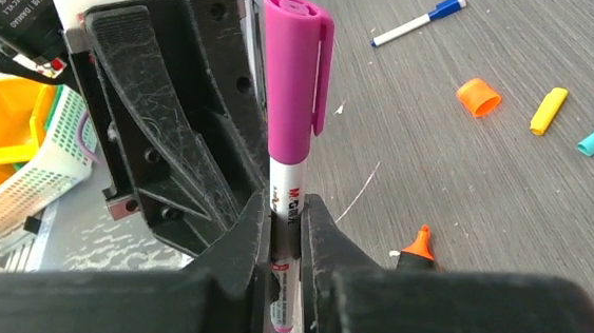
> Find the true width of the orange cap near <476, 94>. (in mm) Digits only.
35
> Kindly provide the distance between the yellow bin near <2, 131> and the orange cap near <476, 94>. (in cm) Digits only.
81.9
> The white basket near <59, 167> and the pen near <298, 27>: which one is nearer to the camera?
pen
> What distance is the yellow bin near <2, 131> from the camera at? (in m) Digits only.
0.774
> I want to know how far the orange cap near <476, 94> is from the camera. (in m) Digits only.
0.374
